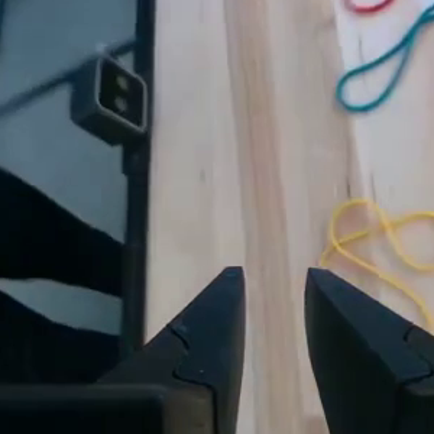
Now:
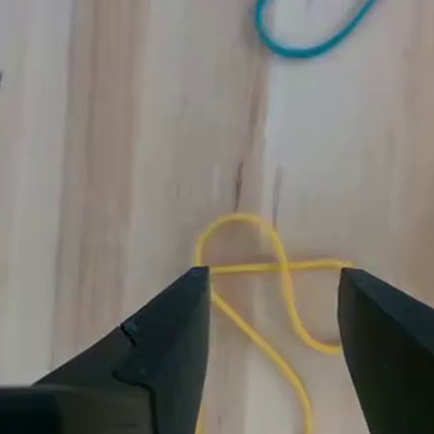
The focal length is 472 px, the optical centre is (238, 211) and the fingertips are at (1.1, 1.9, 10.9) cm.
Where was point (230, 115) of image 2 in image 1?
[335, 152]
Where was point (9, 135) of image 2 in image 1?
[210, 203]
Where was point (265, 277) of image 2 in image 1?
[377, 234]
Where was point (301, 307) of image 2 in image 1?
[405, 248]
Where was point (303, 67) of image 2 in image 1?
[370, 114]
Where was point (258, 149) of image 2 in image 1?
[355, 165]
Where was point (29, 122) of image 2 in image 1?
[221, 193]
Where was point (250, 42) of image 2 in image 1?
[337, 111]
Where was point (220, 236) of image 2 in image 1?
[343, 217]
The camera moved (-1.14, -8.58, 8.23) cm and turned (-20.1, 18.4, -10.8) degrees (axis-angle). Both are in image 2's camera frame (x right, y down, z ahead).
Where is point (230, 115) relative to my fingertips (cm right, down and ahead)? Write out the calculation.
Same point in image 1: (335, 152)
Lens distortion: small
With the camera's turn undone = (335, 152) rotated by (20.1, -18.4, 10.8) degrees = (210, -22)
Shift in y = -22 - 115 = -137 px
Pixels from centre = -22 - 211 = -233 px
Depth = (focal length · move down - pixels from centre · move ahead) / shift = (472 · (-8.58) - (-233) · 8.23) / (-137) = (-4049.76 - (-1917.59)) / (-137) = -2132.17 / (-137) = 15.6 cm
Right of the camera = (x - centre x) · depth / focal length = (230 - 238) · 15.6 / 472 = -0.3 cm
Down from the camera = (y - centre y) · depth / focal length = (115 - 211) · 15.6 / 472 = -3.2 cm
From the fingertips = (right, down, depth) - fingertips = (-0.3, -3.2, 15.6) - (1.1, 1.9, 10.9) = (-1.4, -5.1, 4.7) cm
Would closing now pinch that exact spot? no
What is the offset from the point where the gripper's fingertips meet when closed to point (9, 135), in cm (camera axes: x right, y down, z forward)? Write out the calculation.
Same point in image 1: (210, 203)
Lens distortion: small
With the camera's turn undone = (210, 203) rotated by (20.1, -18.4, 10.8) degrees = (60, -1)
Shift in y = -1 - 135 = -136 px
Pixels from centre = -1 - 211 = -212 px
Depth = (focal length · move down - pixels from centre · move ahead) / shift = (472 · (-8.58) - (-212) · 8.23) / (-136) = (-4049.76 - (-1744.76)) / (-136) = -2305 / (-136) = 16.9 cm
Right of the camera = (x - centre x) · depth / focal length = (9 - 238) · 16.9 / 472 = -8.2 cm
Down from the camera = (y - centre y) · depth / focal length = (135 - 211) · 16.9 / 472 = -2.7 cm
From the fingertips = (right, down, depth) - fingertips = (-8.2, -2.7, 16.9) - (1.1, 1.9, 10.9) = (-9.3, -4.6, 6.0) cm
Would closing now pinch that exact spot? no
